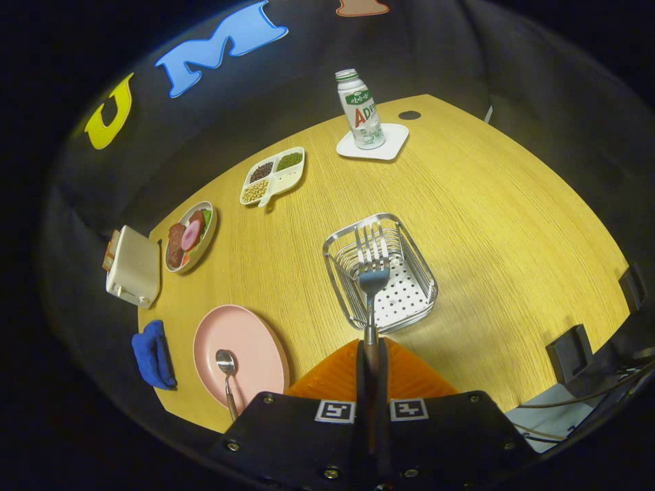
**Question:** Which one is less deep in the scene, the white coaster at 392,142 or the white divided tray at 272,176?
**Answer:** white coaster

**Question:** Which one is less deep in the scene, the surface at 183,251 or the pink plate at 241,354?
**Answer:** pink plate at 241,354

**Question:** Which one is less deep in the scene, the wooden worktop at 511,225 or the bottle at 361,109?
**Answer:** wooden worktop

**Question:** Which one is less deep in the scene, the surface at 220,138 or the surface at 348,352?
**Answer:** surface at 348,352

**Question:** Which one is less deep in the scene, the surface at 510,278 or the surface at 507,116?
**Answer:** surface at 510,278

**Question:** How far back from the lens is the surface at 341,272 in centimetres?
**Answer:** 22.9

**Question:** How far back from the lens is the surface at 531,285 in centimetres?
**Answer:** 18.1

